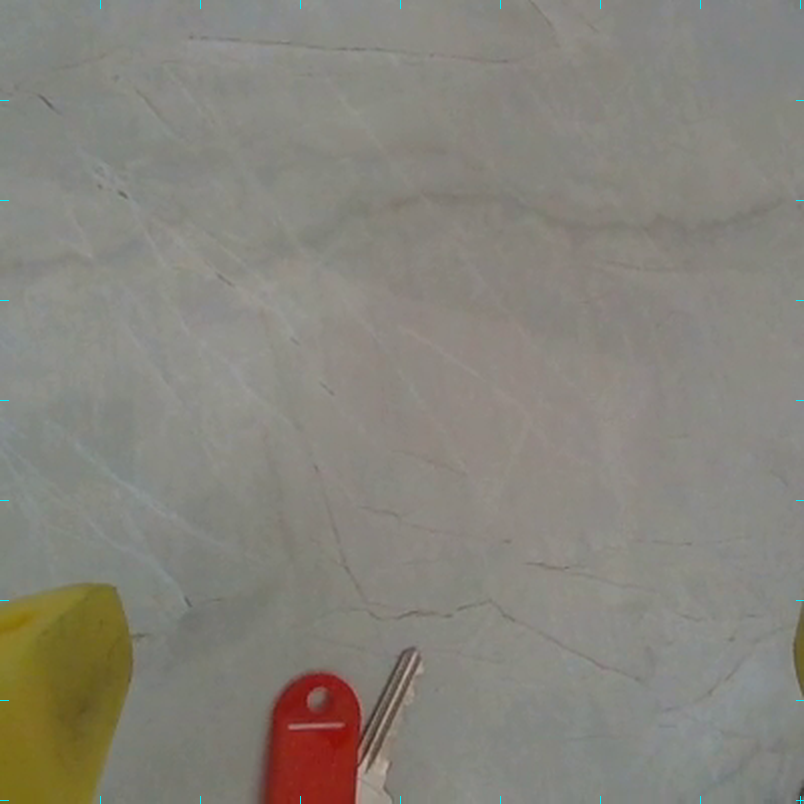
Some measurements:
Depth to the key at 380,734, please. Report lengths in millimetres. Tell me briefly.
204 millimeters.
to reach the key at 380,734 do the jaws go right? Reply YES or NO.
NO
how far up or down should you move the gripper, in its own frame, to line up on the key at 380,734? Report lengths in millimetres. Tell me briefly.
That's 113 millimeters down, gripper frame.
